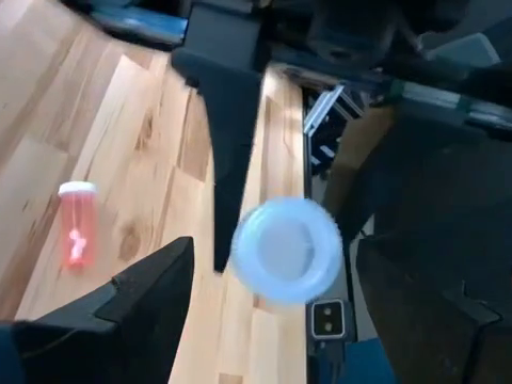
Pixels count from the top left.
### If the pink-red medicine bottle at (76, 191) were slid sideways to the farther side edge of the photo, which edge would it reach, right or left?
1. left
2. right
2

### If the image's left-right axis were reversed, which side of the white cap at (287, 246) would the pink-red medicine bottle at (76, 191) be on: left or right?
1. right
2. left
1

